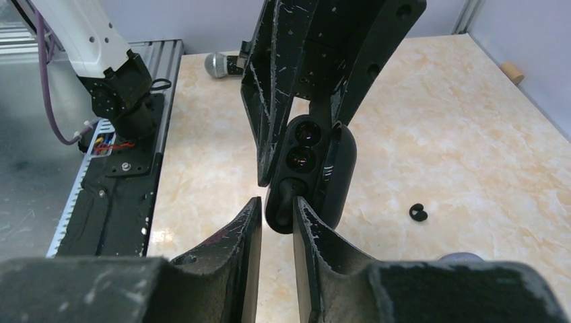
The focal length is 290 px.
jaw tips to the loose black earbud at (418, 212) forward along the gripper's axis: 133 mm
end effector lateral offset to the loose black earbud at (418, 212): 194 mm right
